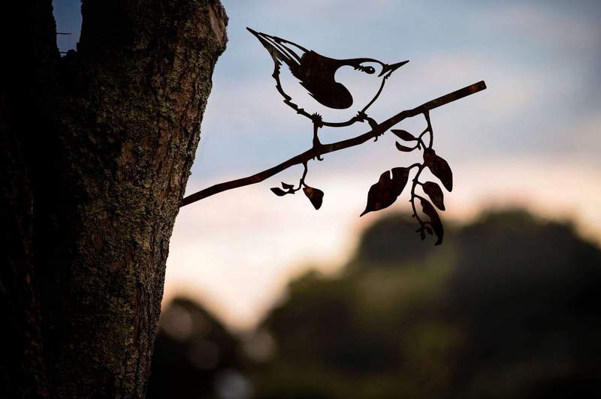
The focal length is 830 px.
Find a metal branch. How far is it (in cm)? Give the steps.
Pixel: (335, 145)
Opposite edges: (182, 204), (484, 85)
Apparent size = sqrt((484 - 182)^2 + (204 - 85)^2) = 325 px
Physical size: about 26.1 cm
Distance from the camera = focal length * physical size / apparent size = 830 * 26.1 / 325 = 66.7 cm
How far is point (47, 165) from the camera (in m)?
0.57
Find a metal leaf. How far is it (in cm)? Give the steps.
Pixel: (386, 190)
Opposite edges: (362, 215), (406, 168)
Apparent size = sqrt((406 - 362)^2 + (215 - 168)^2) = 64 px
Physical size: about 5.2 cm
Distance from the camera = focal length * physical size / apparent size = 830 * 5.2 / 64 = 67.4 cm
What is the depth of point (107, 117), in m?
0.58
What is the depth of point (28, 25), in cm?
55.4
